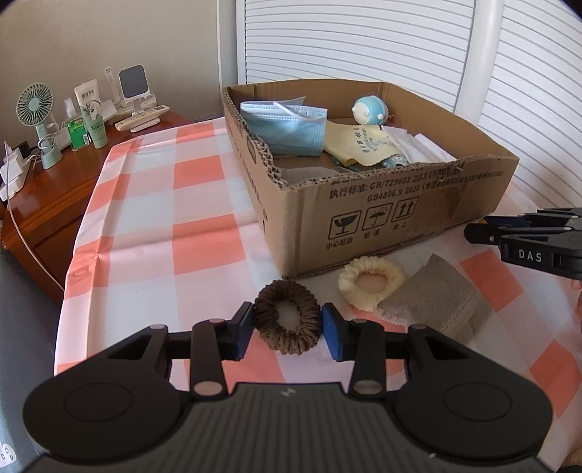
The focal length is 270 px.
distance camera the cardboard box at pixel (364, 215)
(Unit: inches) 6.3 inches
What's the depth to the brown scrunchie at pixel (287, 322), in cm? 15.1 centimetres
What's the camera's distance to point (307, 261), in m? 0.172 metres
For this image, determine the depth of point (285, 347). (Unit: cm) 14.0 centimetres
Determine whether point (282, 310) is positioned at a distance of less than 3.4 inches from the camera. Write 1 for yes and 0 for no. 0
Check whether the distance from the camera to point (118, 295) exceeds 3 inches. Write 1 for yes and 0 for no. 1
